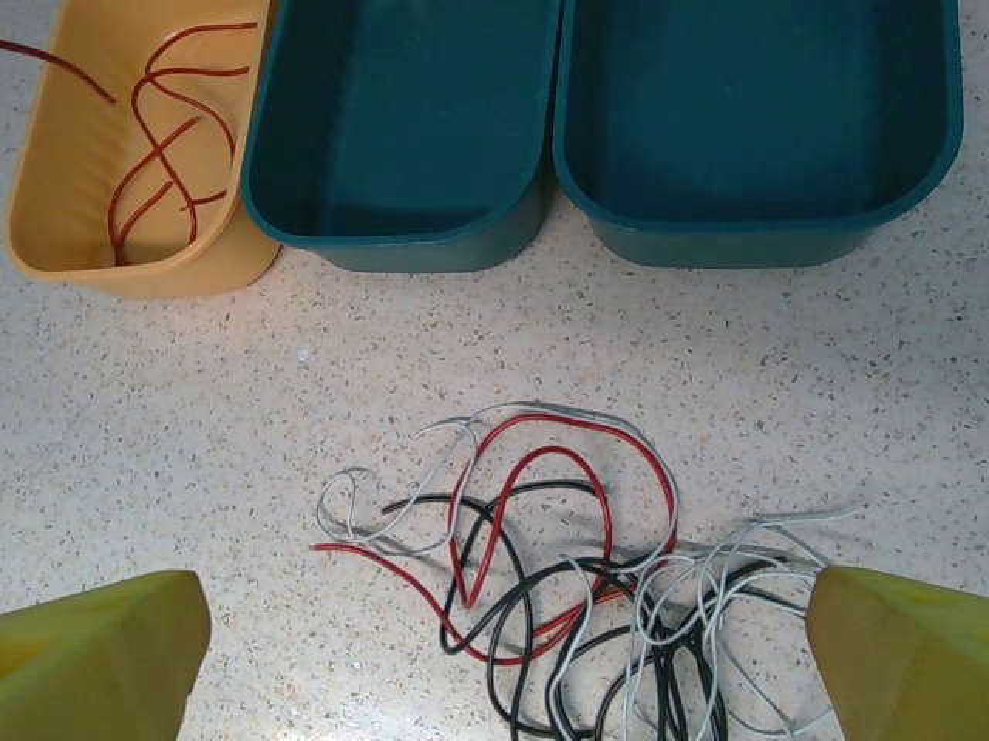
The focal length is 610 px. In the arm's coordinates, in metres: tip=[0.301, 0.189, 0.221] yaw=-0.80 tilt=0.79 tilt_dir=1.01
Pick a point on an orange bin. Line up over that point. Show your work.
Orange bin: pixel (62, 186)
Going straight down, the gripper lands at: (606, 578)
Offset right in the image ≈ -0.329 m
Offset up in the image ≈ 0.243 m
Image right, in the arm's axes = (cos(yaw), sin(yaw)) = (cos(-0.80), sin(-0.80)) = (0.697, -0.717)
Image up, in the arm's axes = (-sin(yaw), cos(yaw)) = (0.717, 0.697)
Move = offset right · image right + offset up · image up = -0.329 · (0.697, -0.717) + 0.243 · (0.717, 0.697) = (-0.055, 0.405) m
New position = tip + move = (0.301, 0.189) + (-0.055, 0.405) = (0.246, 0.594) m
Length of the move = √((-0.055)² + 0.405²) = 0.409 m
Lined up before the move (within 0.02 m)? 0.409 ≥ 0.02, so no
